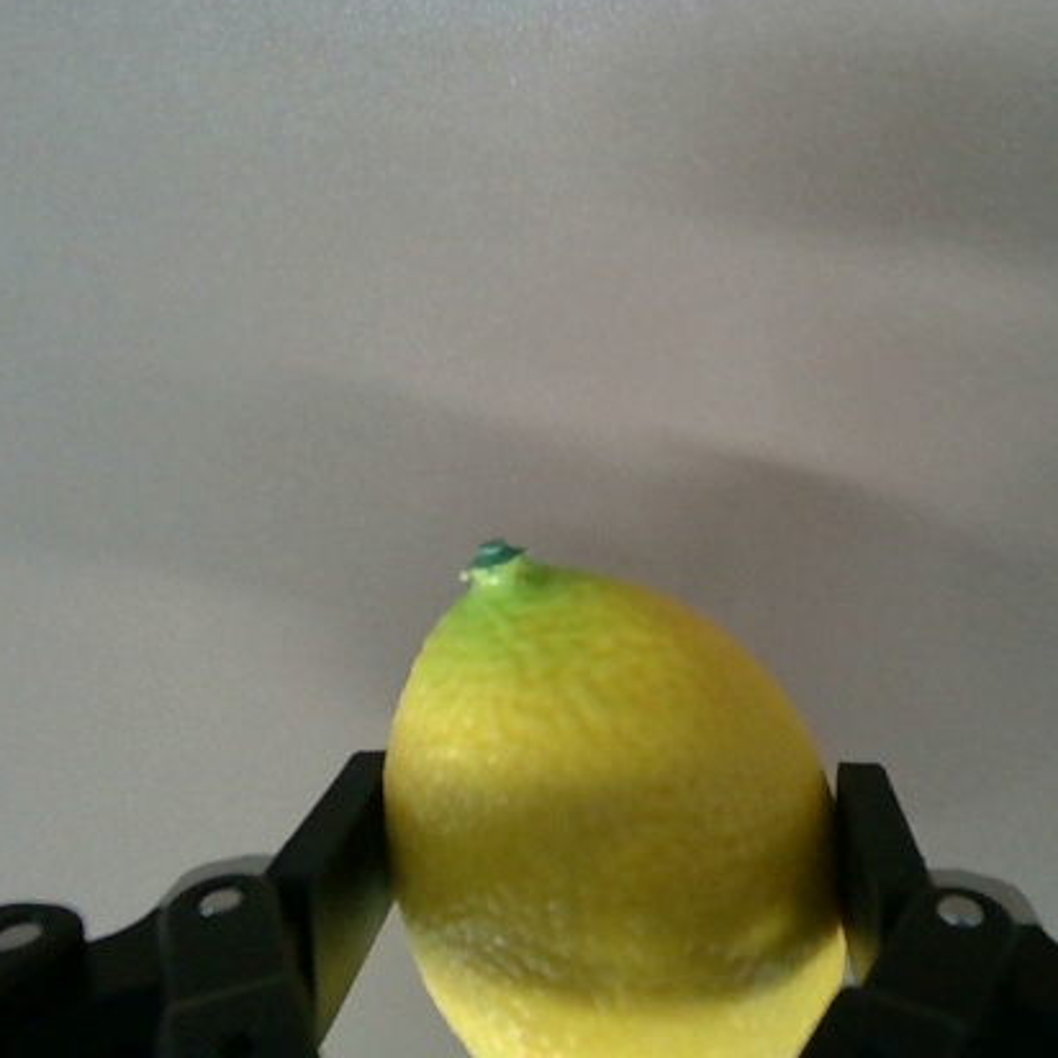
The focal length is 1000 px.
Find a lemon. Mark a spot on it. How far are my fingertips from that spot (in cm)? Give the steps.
Where the fingertips would meet: at (618, 829), depth ~ 16.4 cm
Lemon: at (607, 787), depth ~ 11.7 cm
Ahead = object depth - fingertip depth = 11.7 - 16.4 = -4.7 cm
Right of the fingertips ~ 0.2 cm
Down from the fingertips ~ -2.3 cm
Straight-line distance = sqrt(ahead**2 + right**2 + down**2) = sqrt((-4.7)**2 + 0.2**2 + (-2.3)**2) = 5.2 cm
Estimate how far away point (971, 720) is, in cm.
22.4
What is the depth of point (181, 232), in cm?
19.8
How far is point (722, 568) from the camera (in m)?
0.21
